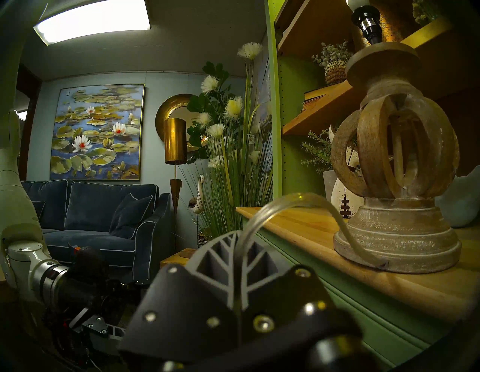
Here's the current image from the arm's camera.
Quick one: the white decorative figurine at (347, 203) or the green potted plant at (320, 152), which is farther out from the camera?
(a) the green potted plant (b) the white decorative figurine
a

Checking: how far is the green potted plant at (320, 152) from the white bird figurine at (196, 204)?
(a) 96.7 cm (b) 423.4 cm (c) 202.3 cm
a

